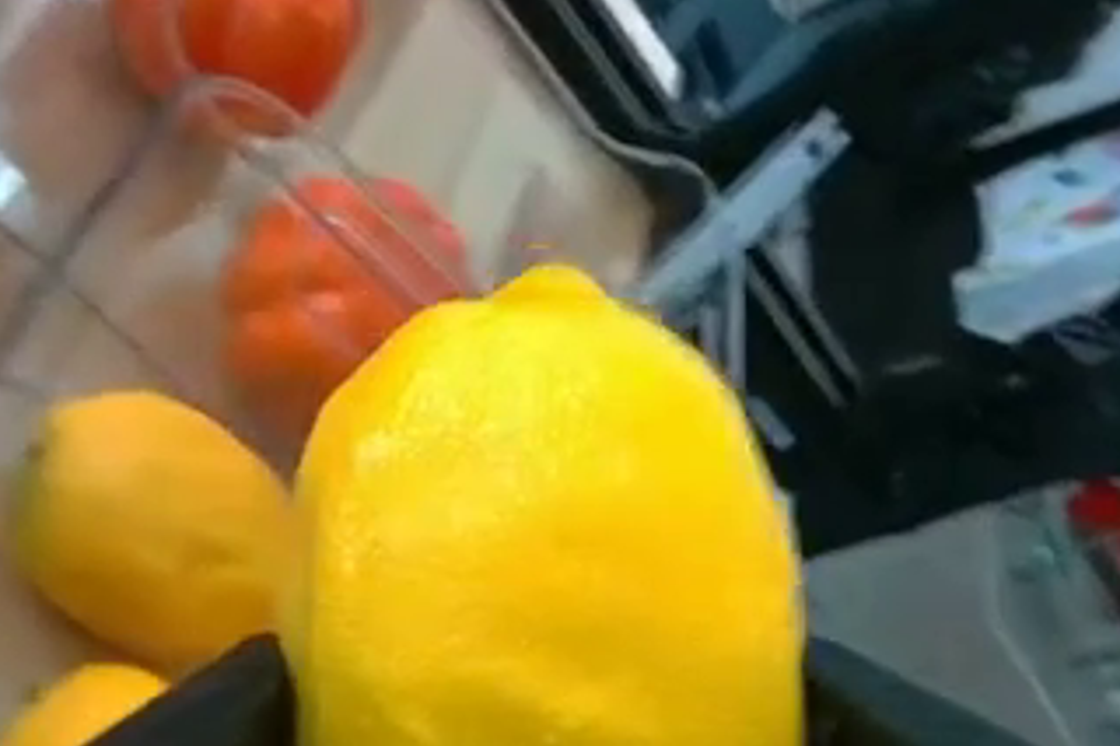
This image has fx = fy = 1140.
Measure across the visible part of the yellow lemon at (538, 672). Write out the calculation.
Actual span ~ 4.2 cm
Opposite edges: (288, 672), (803, 672)
Span in the image = 803 - 288 = 515 px
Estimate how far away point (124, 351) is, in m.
0.320
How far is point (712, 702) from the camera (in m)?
0.085
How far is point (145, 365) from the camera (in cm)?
32.4
